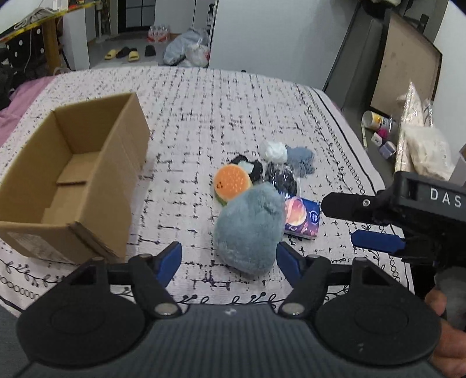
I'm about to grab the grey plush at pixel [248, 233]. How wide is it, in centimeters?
6.6 cm

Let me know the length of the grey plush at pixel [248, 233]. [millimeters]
93 mm

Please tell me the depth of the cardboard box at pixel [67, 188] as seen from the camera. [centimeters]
25.3 cm

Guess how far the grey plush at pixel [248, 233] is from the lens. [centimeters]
20.2 cm

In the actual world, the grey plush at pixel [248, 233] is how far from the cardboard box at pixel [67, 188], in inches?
10.5 in

